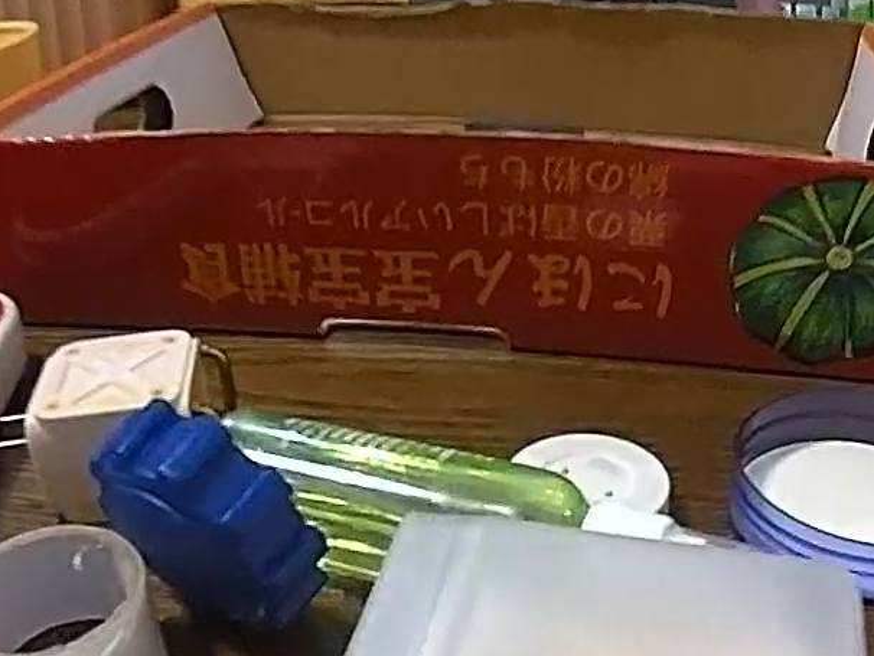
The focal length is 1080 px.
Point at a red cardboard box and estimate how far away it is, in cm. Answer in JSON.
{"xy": [540, 173], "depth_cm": 28.7}
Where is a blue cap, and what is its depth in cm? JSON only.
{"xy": [211, 518], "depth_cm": 19.0}
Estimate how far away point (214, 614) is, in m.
0.227
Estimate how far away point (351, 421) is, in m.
0.294
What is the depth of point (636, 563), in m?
0.182
